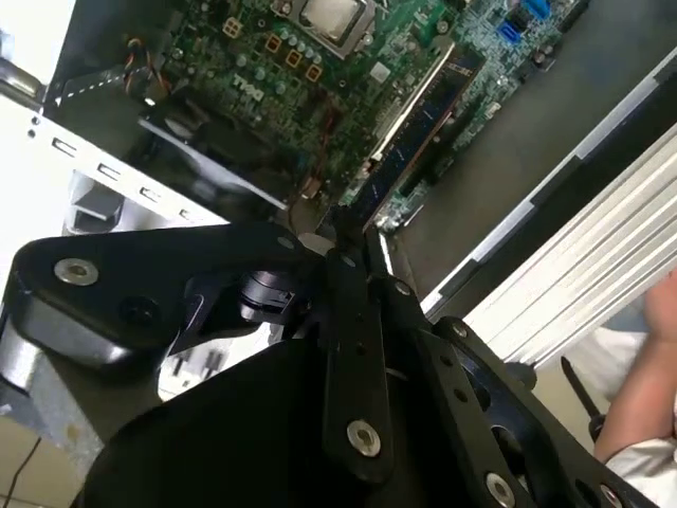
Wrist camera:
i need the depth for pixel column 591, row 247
43.9 cm.
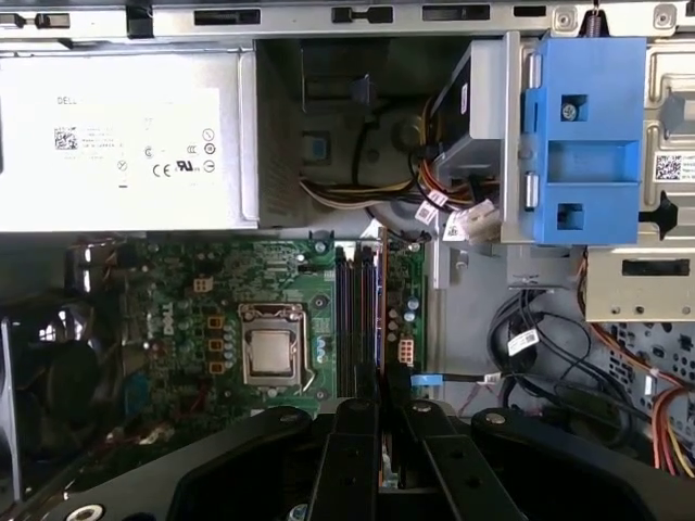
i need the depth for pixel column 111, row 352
28.5 cm.
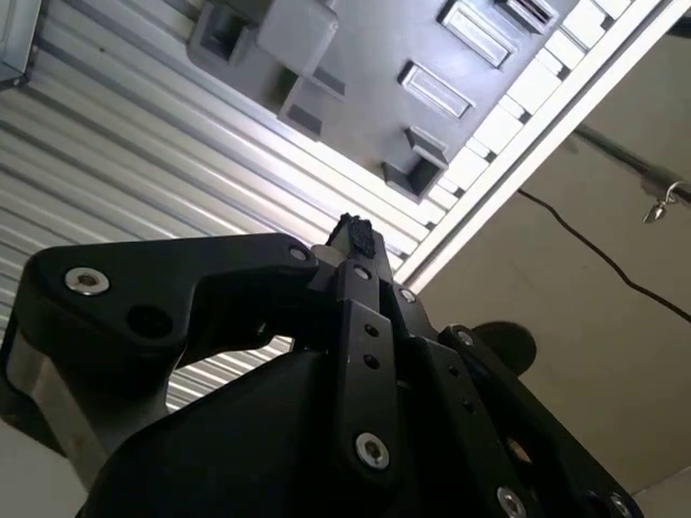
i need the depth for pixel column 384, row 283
12.6 cm.
